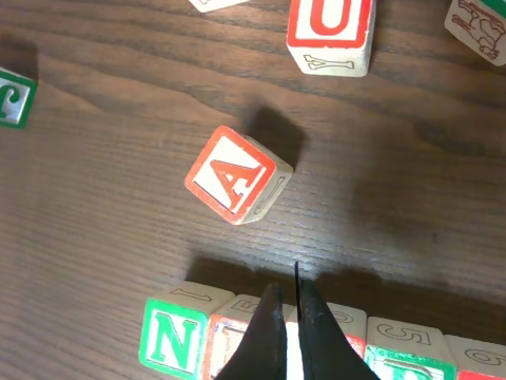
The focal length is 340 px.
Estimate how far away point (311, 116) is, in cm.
15.8
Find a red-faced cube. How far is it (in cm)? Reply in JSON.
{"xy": [330, 30], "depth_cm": 12.6}
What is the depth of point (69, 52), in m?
0.195
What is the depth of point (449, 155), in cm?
14.3
